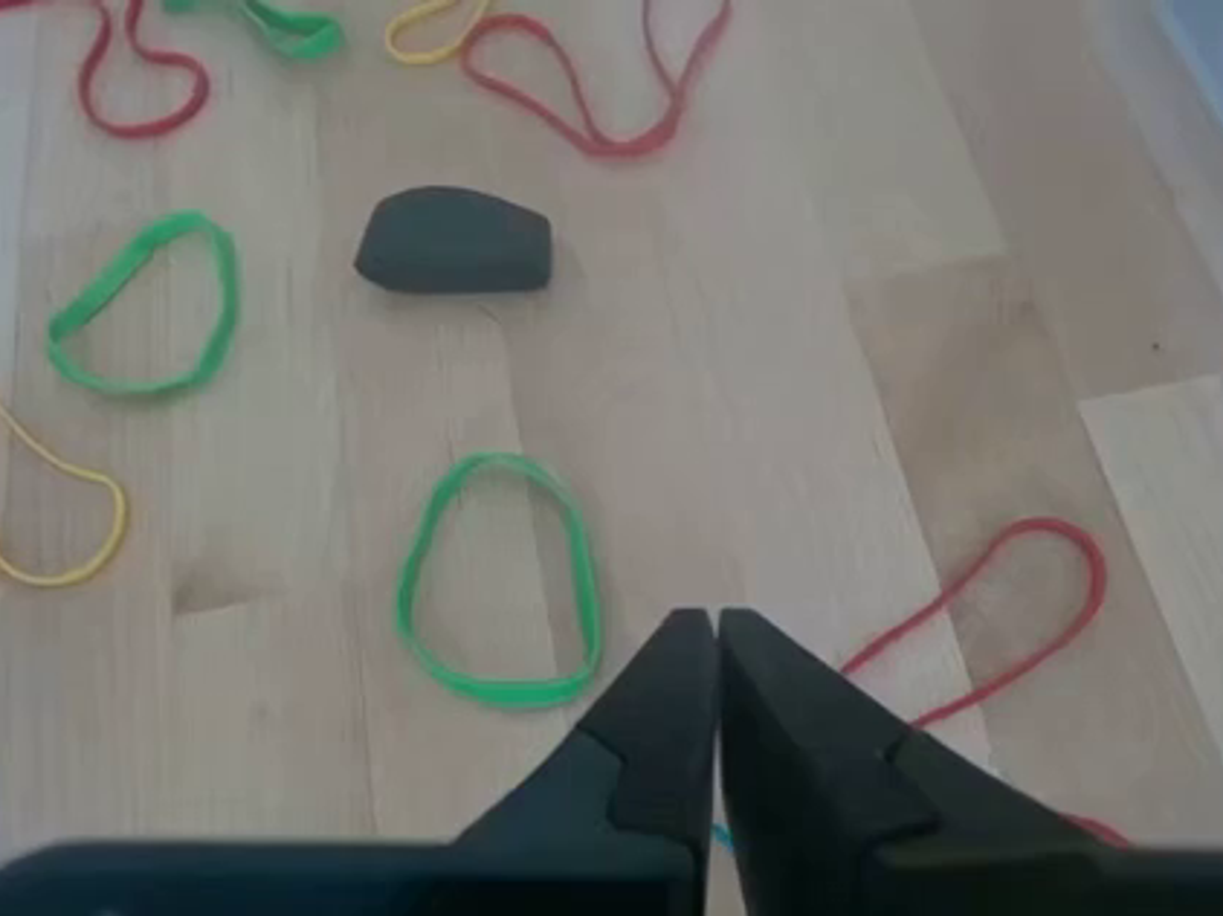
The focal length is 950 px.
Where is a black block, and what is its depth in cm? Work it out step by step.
Pixel: (450, 239)
Endpoints: (363, 240), (552, 240)
Size in the image = 552 - 363 = 189 px
Physical size: about 5.1 cm
Depth = focal length * physical size / size in the image = 950 * 5.1 / 189 = 25.6 cm
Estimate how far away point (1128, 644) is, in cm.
21.5
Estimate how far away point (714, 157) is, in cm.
27.6
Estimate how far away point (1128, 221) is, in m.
0.256
